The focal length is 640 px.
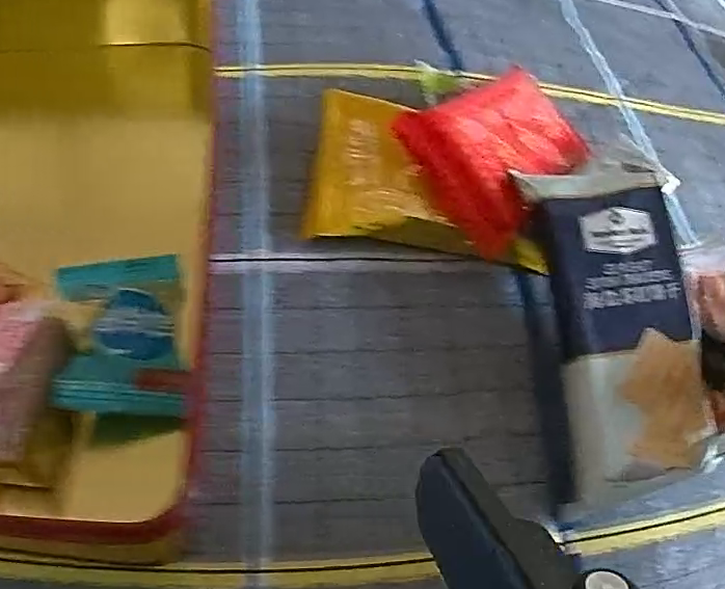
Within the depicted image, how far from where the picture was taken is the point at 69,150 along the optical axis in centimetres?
24.2

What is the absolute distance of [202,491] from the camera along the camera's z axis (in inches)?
7.18

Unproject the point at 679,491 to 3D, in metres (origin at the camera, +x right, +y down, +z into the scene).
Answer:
(0.124, 0.072, 0.213)

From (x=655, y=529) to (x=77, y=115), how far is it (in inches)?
11.29

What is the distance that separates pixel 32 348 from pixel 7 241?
0.248 feet

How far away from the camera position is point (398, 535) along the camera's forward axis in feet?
0.614

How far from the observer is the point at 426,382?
217 mm

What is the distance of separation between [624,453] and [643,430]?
0.011 metres

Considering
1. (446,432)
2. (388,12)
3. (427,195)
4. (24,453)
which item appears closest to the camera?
(24,453)

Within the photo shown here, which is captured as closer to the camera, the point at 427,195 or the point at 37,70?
the point at 427,195

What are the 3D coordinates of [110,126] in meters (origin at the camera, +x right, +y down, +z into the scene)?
(-0.106, -0.073, 0.252)

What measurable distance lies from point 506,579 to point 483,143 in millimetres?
186

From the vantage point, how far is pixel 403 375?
0.217 meters

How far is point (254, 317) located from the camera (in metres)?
0.218

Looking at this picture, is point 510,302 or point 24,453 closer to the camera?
point 24,453

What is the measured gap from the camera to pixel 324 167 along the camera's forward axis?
247mm

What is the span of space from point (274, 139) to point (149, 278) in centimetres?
9.5

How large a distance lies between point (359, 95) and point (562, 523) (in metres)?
0.202

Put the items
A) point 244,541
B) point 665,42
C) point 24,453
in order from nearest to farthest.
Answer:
point 24,453
point 244,541
point 665,42

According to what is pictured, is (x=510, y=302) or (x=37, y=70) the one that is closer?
(x=510, y=302)

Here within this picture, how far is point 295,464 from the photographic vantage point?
0.193 meters

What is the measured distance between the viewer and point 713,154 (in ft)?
1.072

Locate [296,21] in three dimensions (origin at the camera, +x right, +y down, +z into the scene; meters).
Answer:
(-0.029, -0.143, 0.315)
